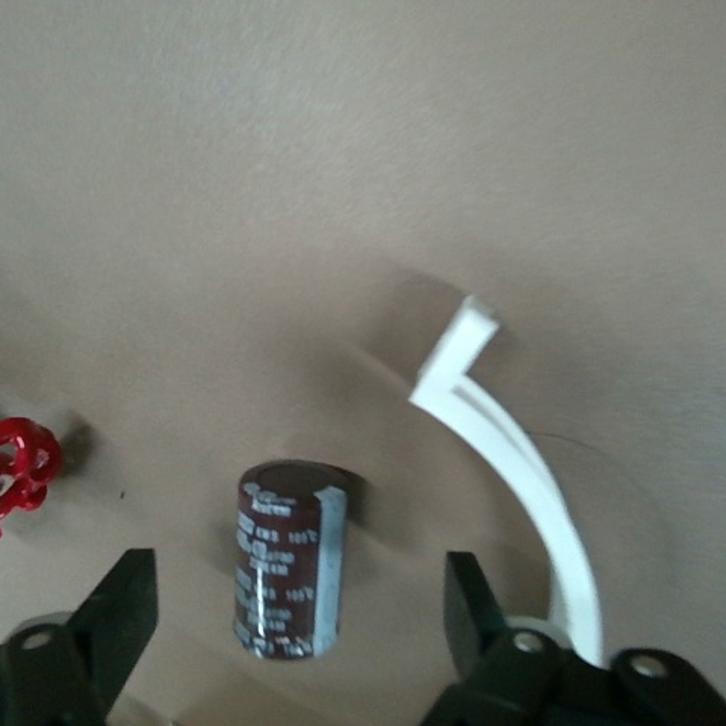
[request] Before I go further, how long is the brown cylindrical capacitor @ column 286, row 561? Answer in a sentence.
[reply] The span of the brown cylindrical capacitor @ column 286, row 561 along its longest direction is 53 mm.
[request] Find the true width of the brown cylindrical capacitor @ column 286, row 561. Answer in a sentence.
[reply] The real width of the brown cylindrical capacitor @ column 286, row 561 is roughly 27 mm.
